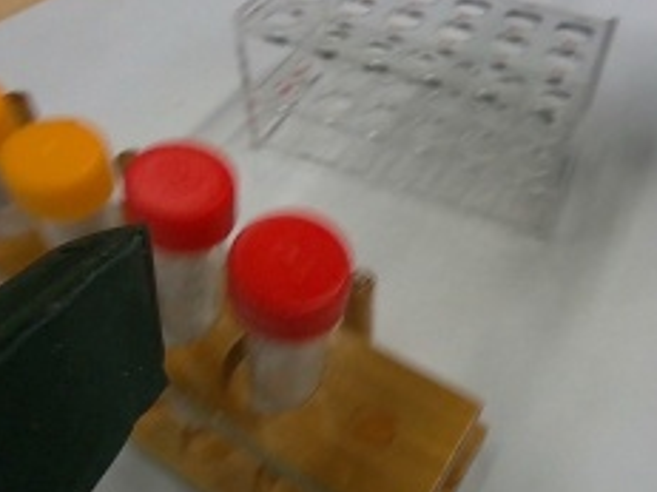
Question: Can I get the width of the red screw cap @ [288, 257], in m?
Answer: roughly 0.020 m

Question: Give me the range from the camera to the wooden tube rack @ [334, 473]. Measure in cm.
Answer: roughly 12.5 cm

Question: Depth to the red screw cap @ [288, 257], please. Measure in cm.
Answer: roughly 10.6 cm

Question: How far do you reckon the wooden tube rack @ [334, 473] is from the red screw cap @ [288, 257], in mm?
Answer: roughly 49 mm

